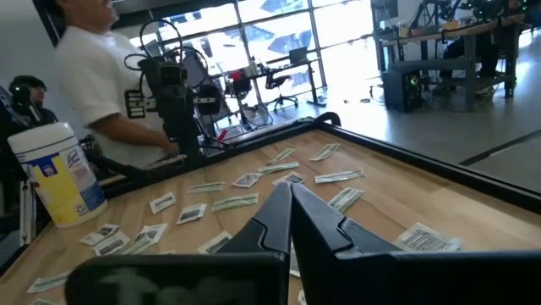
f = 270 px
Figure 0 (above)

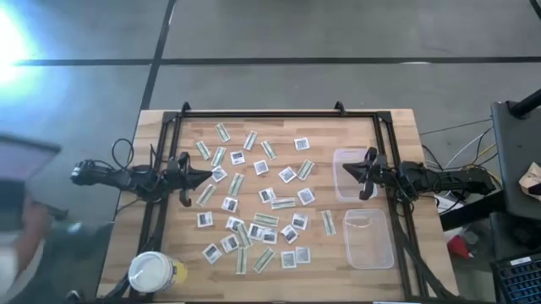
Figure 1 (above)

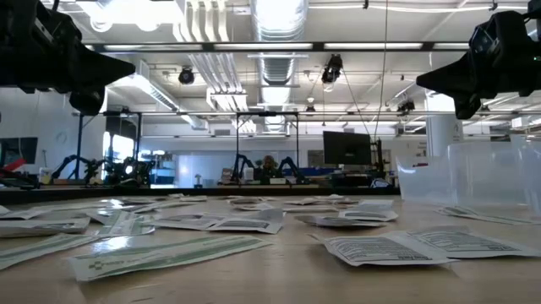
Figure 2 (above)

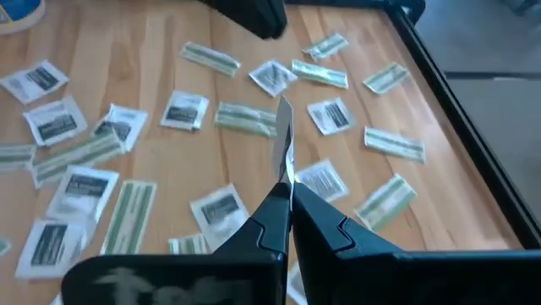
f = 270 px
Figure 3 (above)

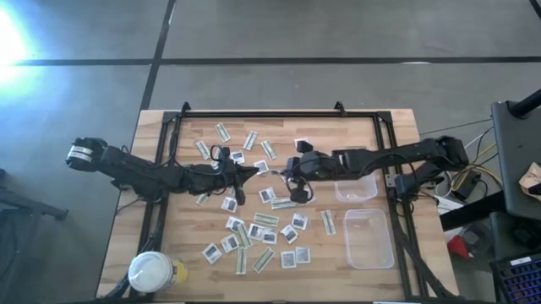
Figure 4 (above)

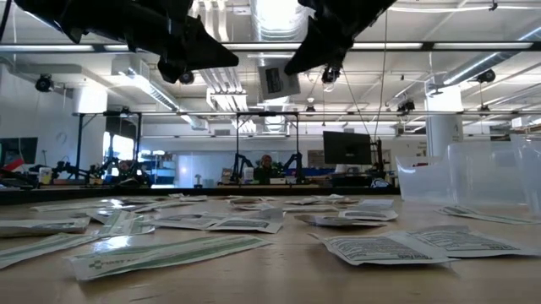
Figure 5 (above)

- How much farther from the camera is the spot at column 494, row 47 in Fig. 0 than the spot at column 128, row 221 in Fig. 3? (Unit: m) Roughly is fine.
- 2.6 meters
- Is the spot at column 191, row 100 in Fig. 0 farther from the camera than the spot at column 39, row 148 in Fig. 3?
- yep
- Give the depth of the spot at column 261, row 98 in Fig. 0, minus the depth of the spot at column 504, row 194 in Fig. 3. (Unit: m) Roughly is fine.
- 4.3 meters
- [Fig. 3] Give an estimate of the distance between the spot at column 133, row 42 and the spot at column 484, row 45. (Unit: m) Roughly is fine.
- 2.7 meters
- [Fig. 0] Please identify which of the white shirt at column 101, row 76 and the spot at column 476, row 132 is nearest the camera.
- the white shirt at column 101, row 76
